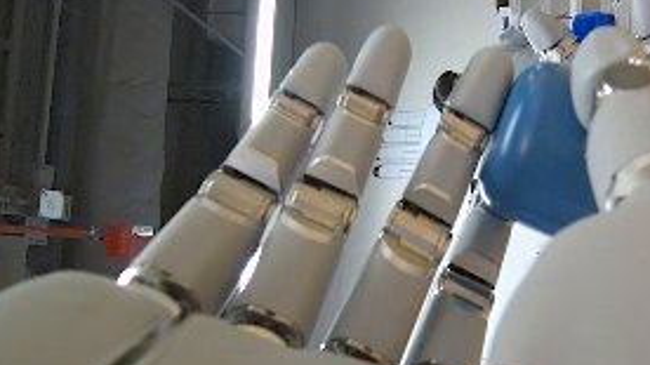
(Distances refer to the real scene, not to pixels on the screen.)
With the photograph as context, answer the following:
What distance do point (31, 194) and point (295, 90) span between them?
301.4 cm

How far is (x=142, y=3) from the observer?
308.0 centimetres

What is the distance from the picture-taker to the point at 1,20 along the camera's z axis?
300.8 centimetres

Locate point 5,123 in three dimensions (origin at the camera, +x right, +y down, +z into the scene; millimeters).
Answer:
(-1477, -240, 2927)

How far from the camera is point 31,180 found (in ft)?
9.400

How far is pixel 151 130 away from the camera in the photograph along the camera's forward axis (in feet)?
10.063

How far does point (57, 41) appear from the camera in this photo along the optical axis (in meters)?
3.028

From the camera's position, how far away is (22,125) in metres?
2.941

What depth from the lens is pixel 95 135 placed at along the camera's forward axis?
305.7 cm

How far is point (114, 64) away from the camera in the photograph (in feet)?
10.078

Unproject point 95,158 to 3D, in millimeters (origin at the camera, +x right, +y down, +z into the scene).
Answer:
(-1141, -95, 3048)

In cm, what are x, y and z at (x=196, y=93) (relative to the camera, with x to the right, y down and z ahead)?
(-91.3, -60.8, 433.2)

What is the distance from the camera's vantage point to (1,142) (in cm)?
294.3
